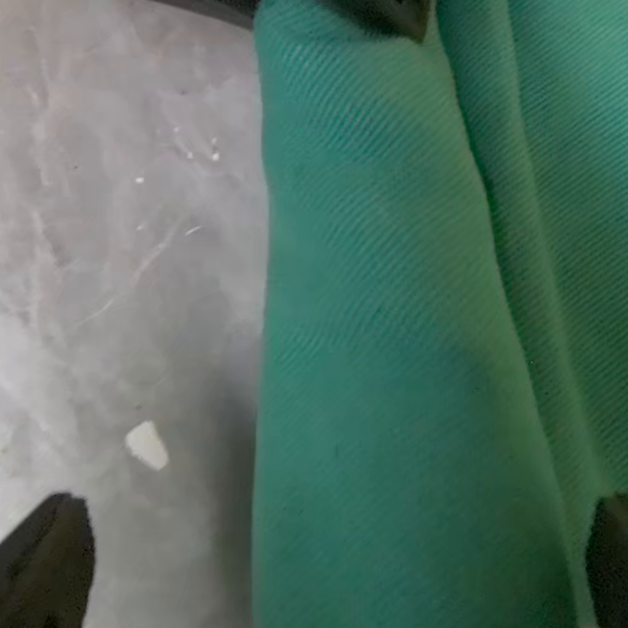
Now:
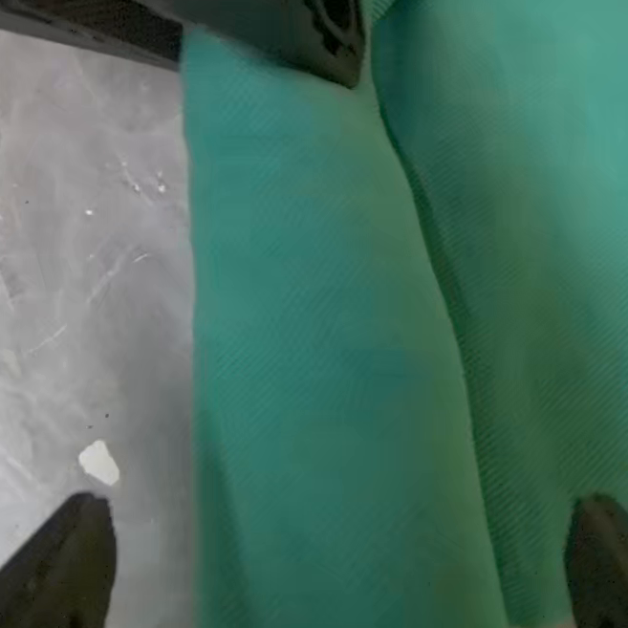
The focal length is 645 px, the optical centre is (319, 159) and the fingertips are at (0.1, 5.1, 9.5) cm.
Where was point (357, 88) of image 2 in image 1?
[424, 43]
